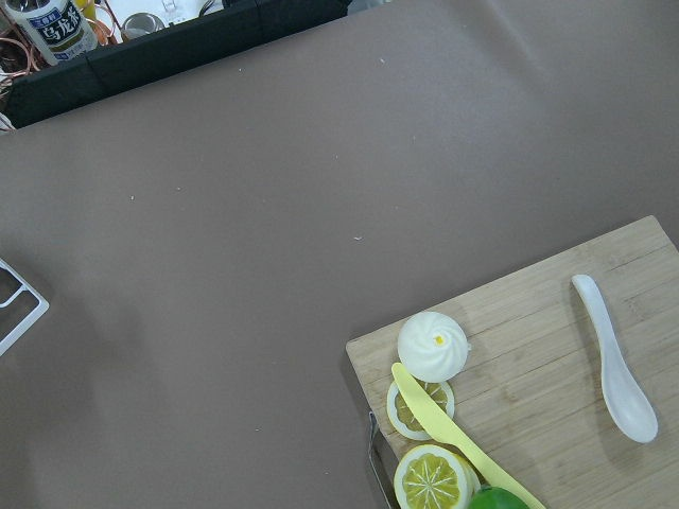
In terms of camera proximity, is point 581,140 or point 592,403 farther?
point 581,140

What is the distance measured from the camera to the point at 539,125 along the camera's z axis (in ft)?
1.75

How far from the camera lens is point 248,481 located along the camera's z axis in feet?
1.36

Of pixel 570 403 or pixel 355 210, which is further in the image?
pixel 355 210

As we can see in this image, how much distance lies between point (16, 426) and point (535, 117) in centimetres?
59.0

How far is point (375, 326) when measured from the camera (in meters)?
0.46

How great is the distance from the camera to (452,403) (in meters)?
0.42

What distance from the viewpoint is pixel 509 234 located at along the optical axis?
49.2 centimetres

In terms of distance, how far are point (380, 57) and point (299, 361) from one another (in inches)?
13.84

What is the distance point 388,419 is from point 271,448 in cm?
10.4

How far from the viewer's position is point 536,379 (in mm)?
430

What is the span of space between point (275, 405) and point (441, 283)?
19.2 centimetres

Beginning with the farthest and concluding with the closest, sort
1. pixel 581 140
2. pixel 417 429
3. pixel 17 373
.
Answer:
pixel 581 140, pixel 17 373, pixel 417 429

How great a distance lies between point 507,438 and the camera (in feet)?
1.36

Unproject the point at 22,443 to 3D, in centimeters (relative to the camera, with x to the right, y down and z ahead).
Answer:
(-27.4, 16.1, 42.5)

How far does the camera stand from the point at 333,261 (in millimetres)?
481

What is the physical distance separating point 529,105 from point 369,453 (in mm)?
400

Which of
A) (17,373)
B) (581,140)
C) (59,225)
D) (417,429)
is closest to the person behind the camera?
(417,429)

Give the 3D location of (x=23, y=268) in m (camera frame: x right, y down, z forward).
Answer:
(-0.307, 0.011, 0.477)

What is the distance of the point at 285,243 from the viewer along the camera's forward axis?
0.49 m

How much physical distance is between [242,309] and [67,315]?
164 millimetres

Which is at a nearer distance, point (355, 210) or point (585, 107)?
point (355, 210)

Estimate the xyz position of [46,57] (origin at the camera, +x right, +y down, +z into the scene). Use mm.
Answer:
(-312, -212, 522)
